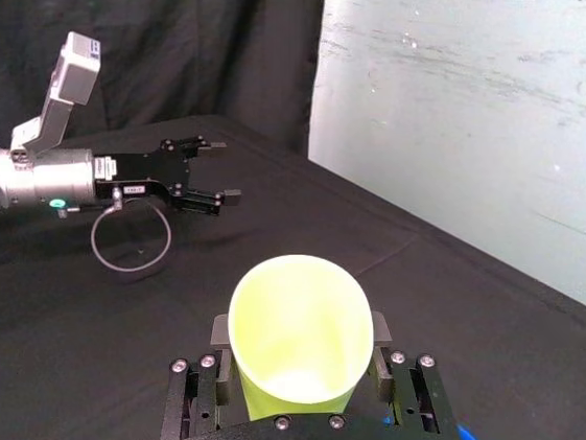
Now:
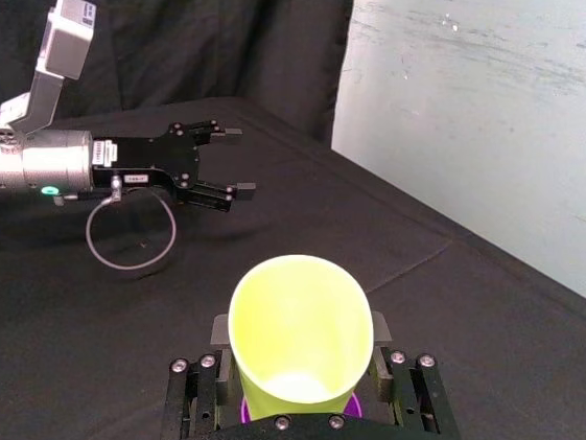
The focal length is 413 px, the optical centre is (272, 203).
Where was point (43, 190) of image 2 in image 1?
[51, 203]
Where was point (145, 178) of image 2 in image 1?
[142, 189]
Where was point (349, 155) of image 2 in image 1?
[324, 163]
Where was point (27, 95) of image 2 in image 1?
[38, 119]
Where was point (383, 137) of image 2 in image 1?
[356, 146]
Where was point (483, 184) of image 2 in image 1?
[447, 185]
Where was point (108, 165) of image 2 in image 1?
[109, 179]
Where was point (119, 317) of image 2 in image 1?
[124, 314]
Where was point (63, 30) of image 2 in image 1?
[74, 64]
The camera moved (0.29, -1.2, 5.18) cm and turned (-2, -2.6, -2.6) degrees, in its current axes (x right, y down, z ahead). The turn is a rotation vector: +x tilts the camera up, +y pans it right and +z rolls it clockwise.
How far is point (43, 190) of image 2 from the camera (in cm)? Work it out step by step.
Same point in image 1: (51, 203)
Lens distortion: small
Corrected for the turn = (51, 203) rotated by (2, 2.6, 2.6) degrees = (75, 179)
Shift in x = 75 - 43 = 32 px
Pixels from centre = 75 - 272 = -197 px
Depth = (focal length * move right - pixels from centre * move ahead) / shift = (413 * 0.29 - (-197) * 5.18) / 32 = (119.77 - (-1020.46)) / 32 = 1140.23 / 32 = 35.6 cm
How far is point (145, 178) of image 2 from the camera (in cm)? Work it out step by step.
Same point in image 1: (142, 189)
Lens distortion: small
Corrected for the turn = (142, 189) rotated by (2, 2.6, 2.6) degrees = (163, 169)
Shift in x = 163 - 145 = 18 px
Pixels from centre = 163 - 272 = -109 px
Depth = (focal length * move right - pixels from centre * move ahead) / shift = (413 * 0.29 - (-109) * 5.18) / 18 = (119.77 - (-564.62)) / 18 = 684.39 / 18 = 38.0 cm
